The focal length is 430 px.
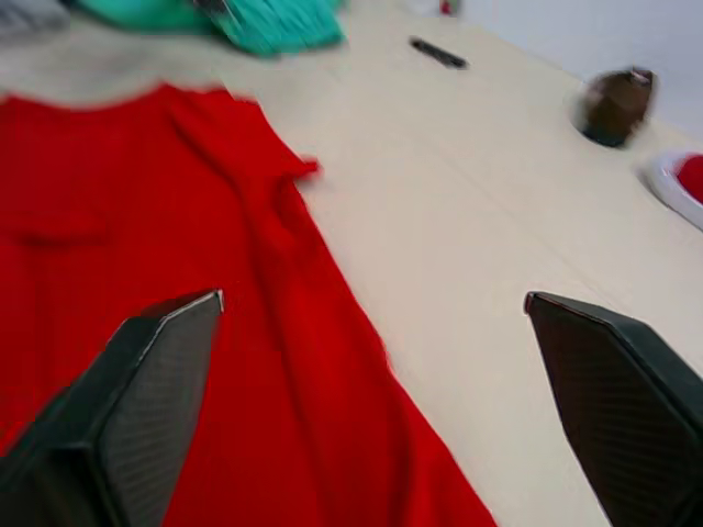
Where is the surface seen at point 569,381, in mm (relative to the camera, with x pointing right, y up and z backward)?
(43, -24, -84)

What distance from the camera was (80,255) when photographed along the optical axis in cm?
23.5

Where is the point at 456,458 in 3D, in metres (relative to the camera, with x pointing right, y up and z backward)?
(0.043, -0.082, -0.177)

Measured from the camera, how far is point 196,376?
0.276ft

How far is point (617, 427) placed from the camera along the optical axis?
68 mm

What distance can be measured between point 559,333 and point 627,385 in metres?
0.023

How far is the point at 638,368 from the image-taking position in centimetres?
6.4

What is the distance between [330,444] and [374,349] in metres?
0.051

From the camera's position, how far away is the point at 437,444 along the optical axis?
180 mm

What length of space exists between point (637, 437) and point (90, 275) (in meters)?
0.244

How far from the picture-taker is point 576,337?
8.1 centimetres

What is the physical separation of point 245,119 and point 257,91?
0.073m

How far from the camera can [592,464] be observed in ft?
0.246

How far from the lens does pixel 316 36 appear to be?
53.1 centimetres

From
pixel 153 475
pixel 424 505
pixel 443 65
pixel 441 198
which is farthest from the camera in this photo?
pixel 443 65

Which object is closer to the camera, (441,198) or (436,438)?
(436,438)

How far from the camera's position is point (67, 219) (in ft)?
0.825

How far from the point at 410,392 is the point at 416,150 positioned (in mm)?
241

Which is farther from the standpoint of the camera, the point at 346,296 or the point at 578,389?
the point at 346,296

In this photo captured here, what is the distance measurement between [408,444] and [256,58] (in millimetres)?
452

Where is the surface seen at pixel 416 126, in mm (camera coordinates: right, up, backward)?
(62, 129, -413)

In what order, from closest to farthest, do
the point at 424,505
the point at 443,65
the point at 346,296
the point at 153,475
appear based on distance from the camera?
the point at 153,475
the point at 424,505
the point at 346,296
the point at 443,65

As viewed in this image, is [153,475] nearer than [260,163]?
Yes
